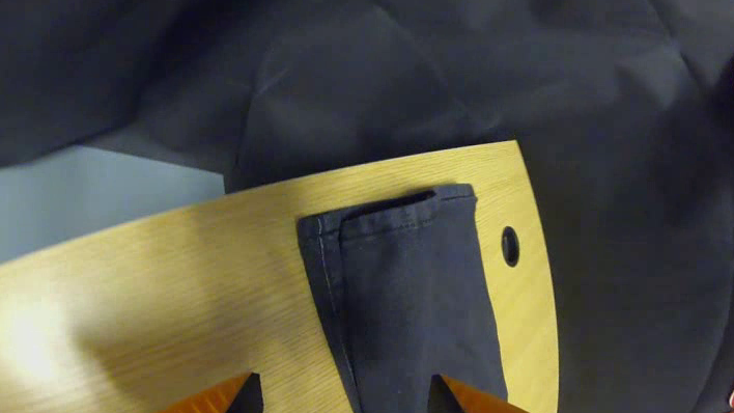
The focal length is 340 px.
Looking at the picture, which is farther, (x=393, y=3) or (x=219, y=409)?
(x=393, y=3)

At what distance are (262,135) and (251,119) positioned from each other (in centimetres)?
4.4

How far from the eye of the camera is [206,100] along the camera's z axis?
554 mm

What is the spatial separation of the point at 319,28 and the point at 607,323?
655 mm

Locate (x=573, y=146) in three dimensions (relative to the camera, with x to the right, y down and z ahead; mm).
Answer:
(286, -101, 390)

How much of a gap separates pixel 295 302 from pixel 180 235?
0.269 ft

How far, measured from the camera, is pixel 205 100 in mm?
554

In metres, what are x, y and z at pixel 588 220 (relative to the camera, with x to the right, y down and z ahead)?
(0.324, 0.013, 0.409)

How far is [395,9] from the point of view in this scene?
1.099ft

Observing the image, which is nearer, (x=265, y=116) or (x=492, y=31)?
(x=492, y=31)

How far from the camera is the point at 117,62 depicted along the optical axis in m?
0.356

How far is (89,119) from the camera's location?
45.3cm

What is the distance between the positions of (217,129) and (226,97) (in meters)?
0.105

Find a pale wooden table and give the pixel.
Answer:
(120, 307)

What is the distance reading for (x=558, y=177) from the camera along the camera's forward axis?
42.6cm

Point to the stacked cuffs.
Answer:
[385, 215]

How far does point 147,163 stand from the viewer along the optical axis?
0.670 metres

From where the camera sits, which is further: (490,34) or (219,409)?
(490,34)

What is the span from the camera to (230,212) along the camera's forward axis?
17.4cm
